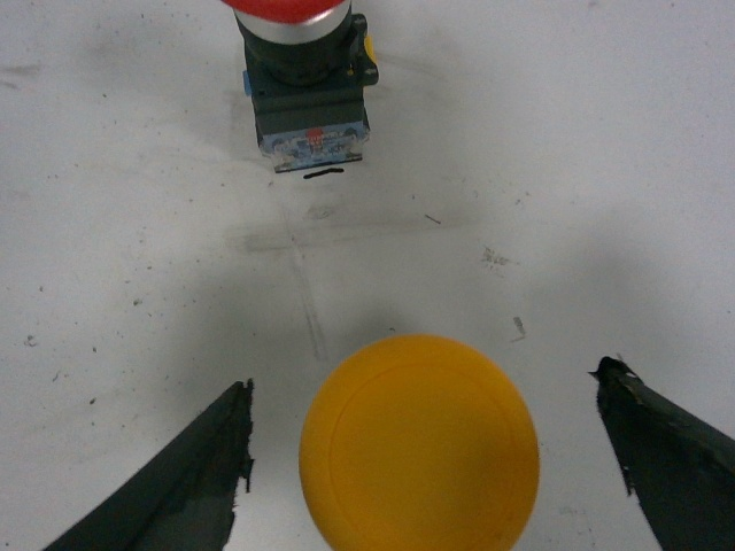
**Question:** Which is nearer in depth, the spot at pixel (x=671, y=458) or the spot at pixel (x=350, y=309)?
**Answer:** the spot at pixel (x=671, y=458)

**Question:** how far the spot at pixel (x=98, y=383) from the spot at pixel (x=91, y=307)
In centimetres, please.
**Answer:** Estimated: 2.6 cm.

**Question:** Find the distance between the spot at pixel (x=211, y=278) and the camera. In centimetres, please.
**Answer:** Depth: 15.5 cm.

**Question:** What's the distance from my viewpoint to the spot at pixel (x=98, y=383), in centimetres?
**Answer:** Roughly 14.5 cm from the viewpoint.

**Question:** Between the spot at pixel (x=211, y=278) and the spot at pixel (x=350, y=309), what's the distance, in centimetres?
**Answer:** Best guess: 4.8 cm.

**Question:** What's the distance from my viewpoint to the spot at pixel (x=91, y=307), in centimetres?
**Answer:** Roughly 15.1 cm.

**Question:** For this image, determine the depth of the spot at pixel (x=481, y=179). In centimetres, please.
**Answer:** Around 16.7 cm.

